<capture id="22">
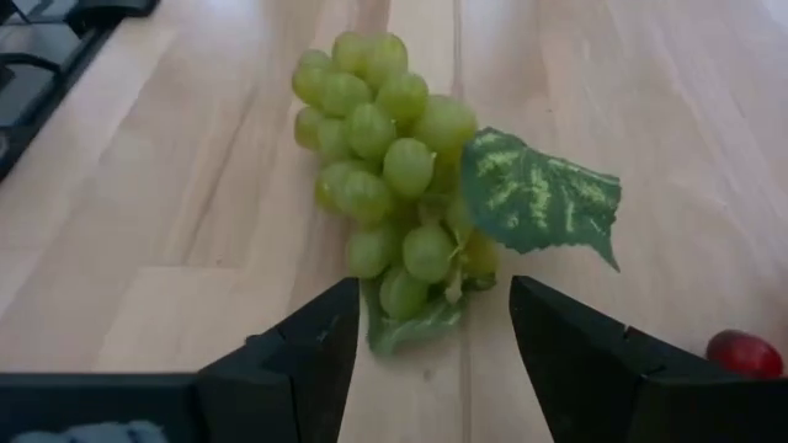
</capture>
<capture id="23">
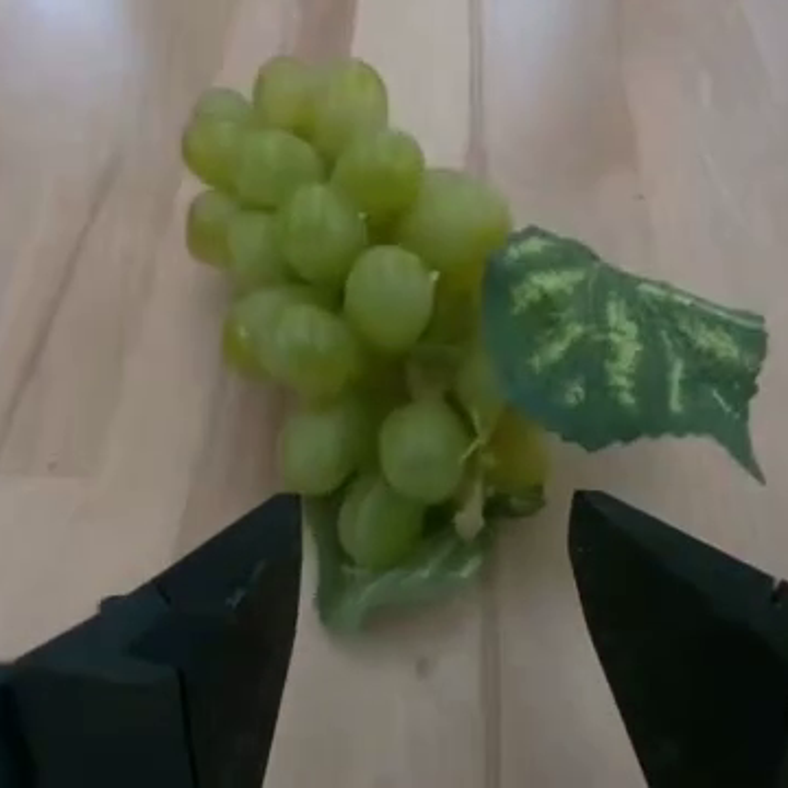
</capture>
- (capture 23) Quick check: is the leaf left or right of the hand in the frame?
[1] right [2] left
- 1
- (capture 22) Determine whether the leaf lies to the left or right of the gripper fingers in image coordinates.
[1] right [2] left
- 1
